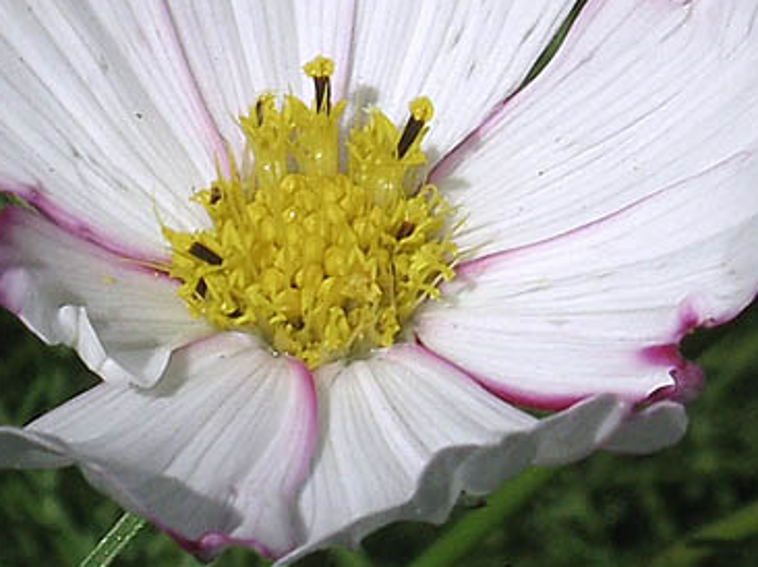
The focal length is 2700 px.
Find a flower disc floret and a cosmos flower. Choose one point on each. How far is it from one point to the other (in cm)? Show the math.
Flower disc floret: pixel (317, 228), depth ≈ 18.1 cm
Cosmos flower: pixel (348, 104), depth ≈ 19.5 cm
Offset in the image plane ≈ 0.9 cm
Depth offset = 19.5 − 18.1 = 1.4 cm
Total distance = √(offset in the image plane² + depth offset²) = √(0.9² + 1.4²) = 1.7 cm
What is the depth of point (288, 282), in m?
0.179
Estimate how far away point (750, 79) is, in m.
0.173
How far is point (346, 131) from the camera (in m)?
0.193
